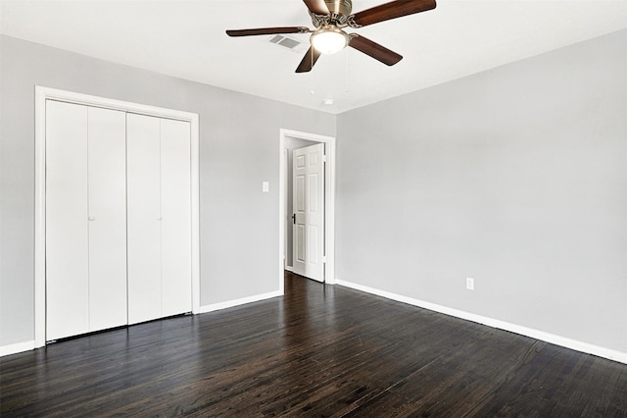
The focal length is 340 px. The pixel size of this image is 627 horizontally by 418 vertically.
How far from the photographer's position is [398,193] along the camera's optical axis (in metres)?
4.11

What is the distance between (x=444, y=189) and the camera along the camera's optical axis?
366 cm

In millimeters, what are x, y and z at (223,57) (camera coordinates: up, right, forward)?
(1341, -794, 2994)

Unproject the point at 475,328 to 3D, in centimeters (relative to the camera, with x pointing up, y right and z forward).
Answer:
(-115, 157, 327)

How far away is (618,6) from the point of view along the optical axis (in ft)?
7.30

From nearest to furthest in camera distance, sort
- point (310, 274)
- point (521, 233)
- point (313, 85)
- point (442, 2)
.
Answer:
point (442, 2) → point (521, 233) → point (313, 85) → point (310, 274)

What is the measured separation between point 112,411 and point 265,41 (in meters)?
2.73

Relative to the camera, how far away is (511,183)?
123 inches

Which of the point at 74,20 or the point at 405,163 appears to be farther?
the point at 405,163

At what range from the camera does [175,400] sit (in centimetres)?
208

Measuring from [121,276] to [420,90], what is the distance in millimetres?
3707

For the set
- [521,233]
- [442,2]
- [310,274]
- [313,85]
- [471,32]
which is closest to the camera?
[442,2]

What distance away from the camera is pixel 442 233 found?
3.68 m

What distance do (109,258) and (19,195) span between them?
857 mm

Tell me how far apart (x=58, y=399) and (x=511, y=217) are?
3.74 metres

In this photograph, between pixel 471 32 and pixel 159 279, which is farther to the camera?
pixel 159 279

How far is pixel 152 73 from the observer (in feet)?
10.9

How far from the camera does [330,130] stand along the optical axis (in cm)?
488

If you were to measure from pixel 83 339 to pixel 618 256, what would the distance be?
176 inches

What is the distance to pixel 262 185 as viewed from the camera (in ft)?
13.6

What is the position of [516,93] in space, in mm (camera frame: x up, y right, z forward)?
(1052, 1859, 3090)

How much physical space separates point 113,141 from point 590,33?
4.11 metres
